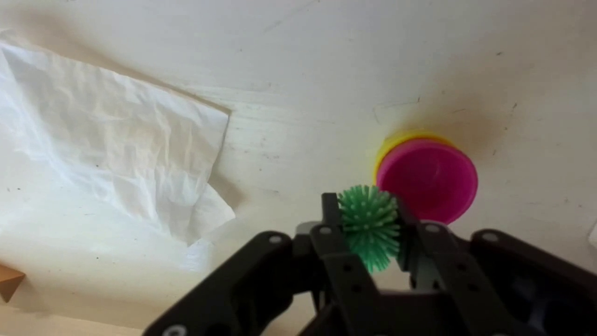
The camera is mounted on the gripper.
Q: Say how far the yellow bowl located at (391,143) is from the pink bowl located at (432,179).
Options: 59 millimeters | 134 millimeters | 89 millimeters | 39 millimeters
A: 39 millimeters
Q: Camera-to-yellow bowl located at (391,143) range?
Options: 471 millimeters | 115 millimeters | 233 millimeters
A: 233 millimeters
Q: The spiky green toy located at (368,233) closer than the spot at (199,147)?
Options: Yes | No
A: Yes
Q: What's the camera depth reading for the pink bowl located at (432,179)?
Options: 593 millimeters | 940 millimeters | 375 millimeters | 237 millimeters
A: 237 millimeters
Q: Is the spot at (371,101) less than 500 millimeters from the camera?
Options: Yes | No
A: Yes
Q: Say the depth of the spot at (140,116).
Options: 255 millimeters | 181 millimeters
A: 255 millimeters
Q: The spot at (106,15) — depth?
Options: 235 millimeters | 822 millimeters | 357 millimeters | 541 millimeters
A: 235 millimeters
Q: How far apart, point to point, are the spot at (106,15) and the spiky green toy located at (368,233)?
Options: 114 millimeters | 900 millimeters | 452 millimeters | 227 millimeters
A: 227 millimeters
